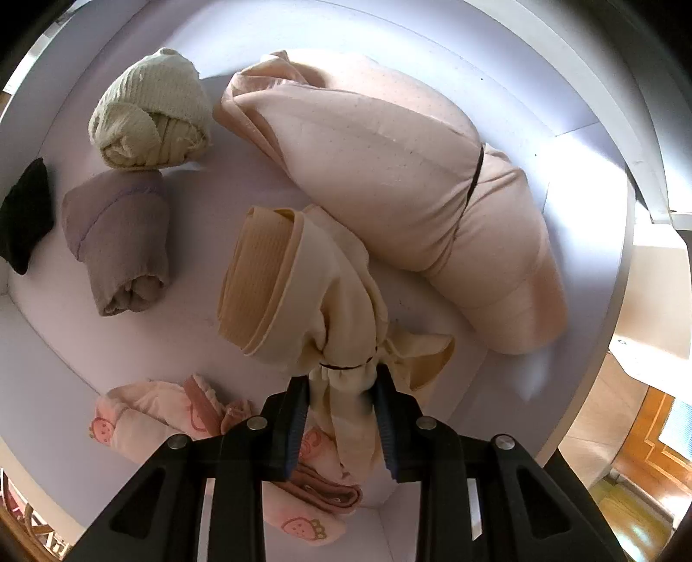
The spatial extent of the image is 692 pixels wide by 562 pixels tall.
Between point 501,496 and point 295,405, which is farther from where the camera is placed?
point 295,405

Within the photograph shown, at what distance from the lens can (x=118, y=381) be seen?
16.4 cm

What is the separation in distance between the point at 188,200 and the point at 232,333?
0.414 feet

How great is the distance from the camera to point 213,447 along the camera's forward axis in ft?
0.21

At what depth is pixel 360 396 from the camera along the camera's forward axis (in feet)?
0.36

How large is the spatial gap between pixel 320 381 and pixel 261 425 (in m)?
0.04

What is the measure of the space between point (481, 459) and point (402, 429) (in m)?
0.03

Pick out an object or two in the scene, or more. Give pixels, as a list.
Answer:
- large pink folded garment (389, 173)
- grey-purple roll (117, 247)
- green-cream roll (152, 113)
- white drawer (52, 337)

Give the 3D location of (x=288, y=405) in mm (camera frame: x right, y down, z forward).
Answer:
(-18, 37, 88)

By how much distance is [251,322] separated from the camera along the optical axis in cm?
7.9

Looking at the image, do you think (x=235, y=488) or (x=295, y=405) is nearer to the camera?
(x=235, y=488)

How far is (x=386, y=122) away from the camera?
9.7 centimetres

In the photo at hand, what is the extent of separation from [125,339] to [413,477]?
0.22 m

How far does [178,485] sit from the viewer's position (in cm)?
4.8

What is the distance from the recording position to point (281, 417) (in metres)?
0.08

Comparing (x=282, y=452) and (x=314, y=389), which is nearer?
(x=282, y=452)

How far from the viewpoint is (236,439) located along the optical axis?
67mm

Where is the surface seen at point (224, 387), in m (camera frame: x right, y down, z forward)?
(-0.085, 0.063, 0.176)
